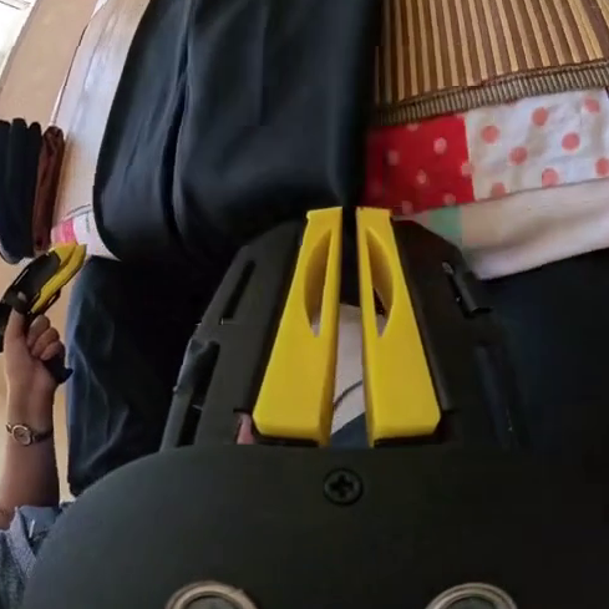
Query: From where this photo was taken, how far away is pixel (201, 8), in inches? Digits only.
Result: 9.2
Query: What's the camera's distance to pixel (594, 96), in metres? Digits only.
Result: 0.102
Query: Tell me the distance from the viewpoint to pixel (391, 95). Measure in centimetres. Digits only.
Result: 16.3
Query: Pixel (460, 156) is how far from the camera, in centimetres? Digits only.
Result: 14.8
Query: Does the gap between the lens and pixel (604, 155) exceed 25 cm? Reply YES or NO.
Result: NO
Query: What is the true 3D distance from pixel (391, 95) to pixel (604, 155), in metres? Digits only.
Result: 0.116
